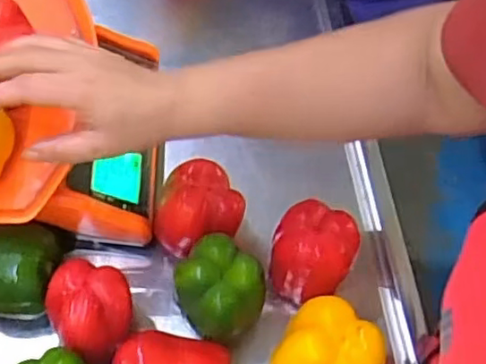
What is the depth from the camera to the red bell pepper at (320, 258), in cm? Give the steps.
Opposite edges: (300, 201), (300, 305)
Physical span across the line of sight ~ 9.3 cm
Span in the image = 305 - 201 = 104 px
Focal length ~ 620 px
Distance from the camera = focal length * physical span / span in the image = 620 * 9.3 / 104 = 55.4 cm
